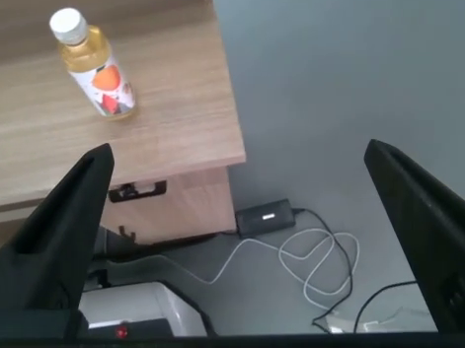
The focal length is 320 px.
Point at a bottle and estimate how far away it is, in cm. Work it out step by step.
Location: (96, 71)
Edge pixels: (71, 74), (112, 53)
Size in the image = sqrt((112 - 71)^2 + (74 - 53)^2) = 46 px
Actual size ≈ 6.2 cm
Distance = focal length * actual size / size in the image = 320 * 6.2 / 46 = 43.1 cm
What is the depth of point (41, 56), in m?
0.614
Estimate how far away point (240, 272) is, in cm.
116.9
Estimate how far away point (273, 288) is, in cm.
114.1
